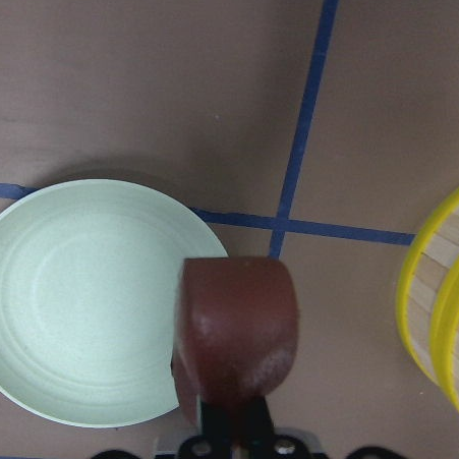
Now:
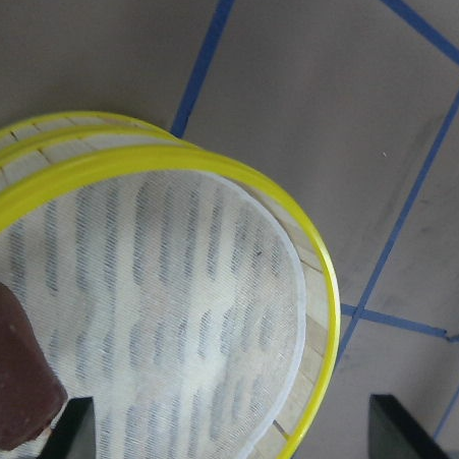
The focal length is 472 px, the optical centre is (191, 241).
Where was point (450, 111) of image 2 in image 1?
out of view
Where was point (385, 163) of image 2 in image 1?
out of view
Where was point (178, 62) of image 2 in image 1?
out of view
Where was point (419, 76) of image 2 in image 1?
out of view
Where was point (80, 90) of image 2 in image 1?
out of view
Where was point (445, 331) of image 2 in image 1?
out of view
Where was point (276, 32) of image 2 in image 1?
out of view
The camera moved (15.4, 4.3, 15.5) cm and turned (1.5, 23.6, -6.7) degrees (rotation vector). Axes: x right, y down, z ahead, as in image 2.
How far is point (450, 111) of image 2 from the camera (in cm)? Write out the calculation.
Match in image 1: out of view, so can't triangulate
Depth ≈ 41.4 cm
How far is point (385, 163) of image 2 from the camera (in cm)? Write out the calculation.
Match in image 1: out of view, so can't triangulate
Depth ≈ 40.0 cm
